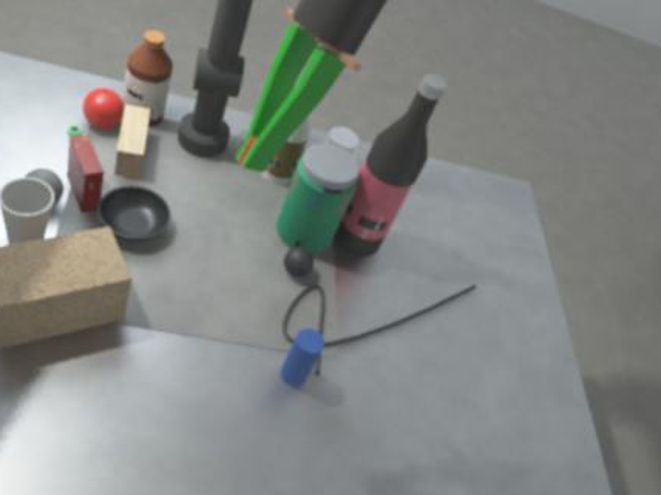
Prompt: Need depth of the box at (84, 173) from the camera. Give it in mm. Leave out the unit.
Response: 932

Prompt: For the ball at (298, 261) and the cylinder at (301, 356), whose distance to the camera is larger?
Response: ball

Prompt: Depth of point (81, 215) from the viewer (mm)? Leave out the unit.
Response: 983

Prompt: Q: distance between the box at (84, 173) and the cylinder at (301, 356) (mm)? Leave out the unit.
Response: 373

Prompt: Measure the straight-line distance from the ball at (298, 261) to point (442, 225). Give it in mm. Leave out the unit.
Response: 307

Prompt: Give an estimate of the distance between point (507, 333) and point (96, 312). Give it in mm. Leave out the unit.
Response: 585

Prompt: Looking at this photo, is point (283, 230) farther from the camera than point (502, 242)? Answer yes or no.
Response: no

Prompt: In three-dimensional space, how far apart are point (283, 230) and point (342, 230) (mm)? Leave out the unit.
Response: 91

